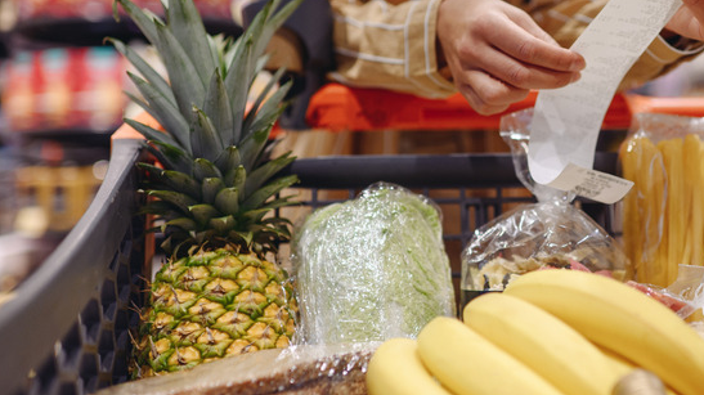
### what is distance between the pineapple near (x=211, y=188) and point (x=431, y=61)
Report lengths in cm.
29.3 cm

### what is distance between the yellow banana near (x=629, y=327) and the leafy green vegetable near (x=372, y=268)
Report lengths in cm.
28.9 cm

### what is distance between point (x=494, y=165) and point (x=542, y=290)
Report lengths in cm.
27.6 cm

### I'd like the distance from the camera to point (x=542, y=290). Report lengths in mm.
580 mm

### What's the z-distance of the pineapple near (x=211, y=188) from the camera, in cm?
74.8 cm

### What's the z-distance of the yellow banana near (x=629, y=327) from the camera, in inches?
21.6 in

